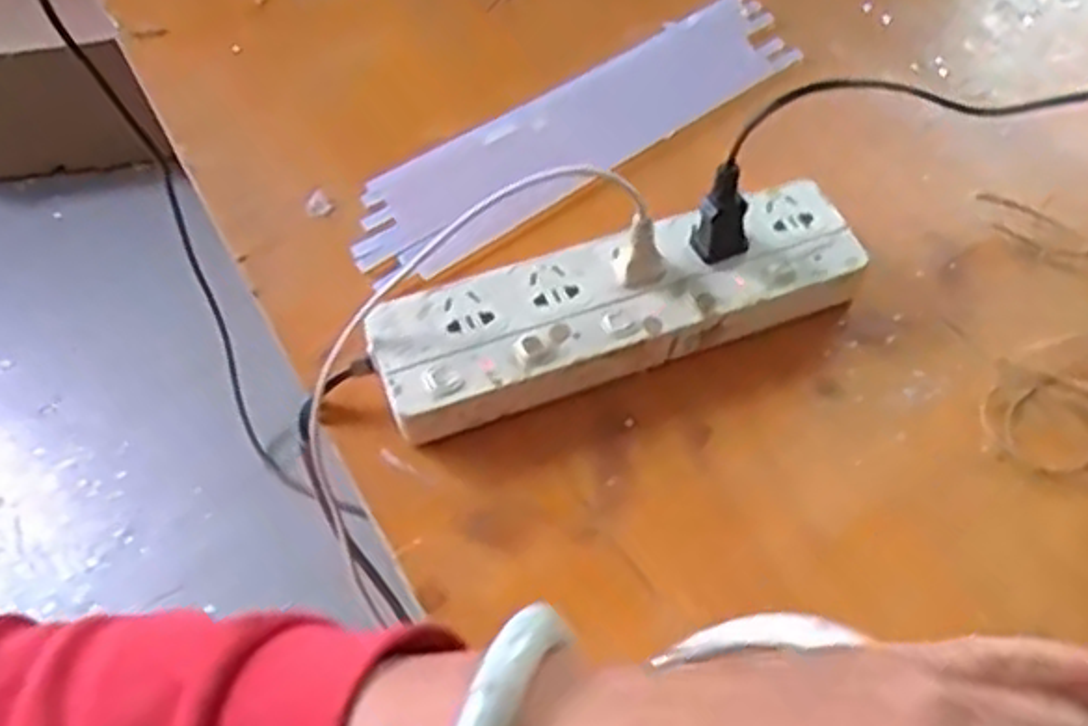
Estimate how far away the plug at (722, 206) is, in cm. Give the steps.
Opposite edges: (720, 165), (723, 263)
Actual size: about 4.8 cm
Apparent size = sqrt((723 - 720)^2 + (263 - 165)^2) = 98 px
Focal length: about 1050 px
Depth = focal length * actual size / apparent size = 1050 * 4.8 / 98 = 51.4 cm
